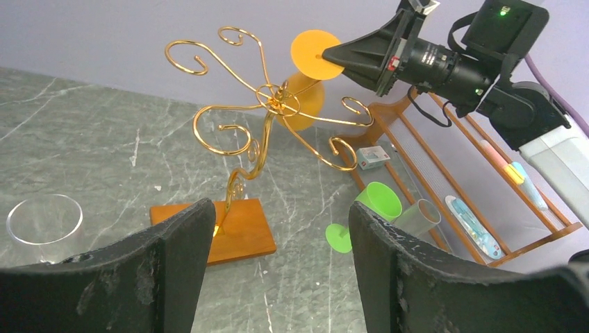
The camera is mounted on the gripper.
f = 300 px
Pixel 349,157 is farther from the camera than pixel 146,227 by 36.9 centimeters.
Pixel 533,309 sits 3.9 centimeters from the camera.
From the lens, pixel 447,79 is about 36.8 centimeters away.
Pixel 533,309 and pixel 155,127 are 71.4 centimeters apart.
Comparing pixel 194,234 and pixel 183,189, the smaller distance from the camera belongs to pixel 194,234.
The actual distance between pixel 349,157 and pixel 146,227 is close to 57.2 centimeters.
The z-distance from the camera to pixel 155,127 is 65.9 centimeters.
